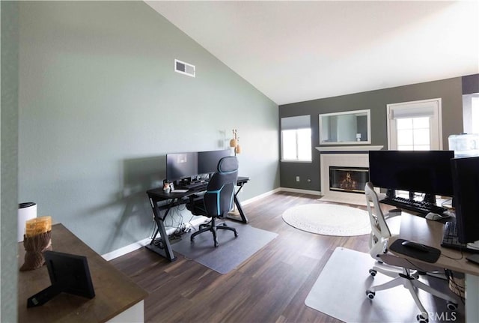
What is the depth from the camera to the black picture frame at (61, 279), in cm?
77.7
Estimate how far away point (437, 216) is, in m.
1.593
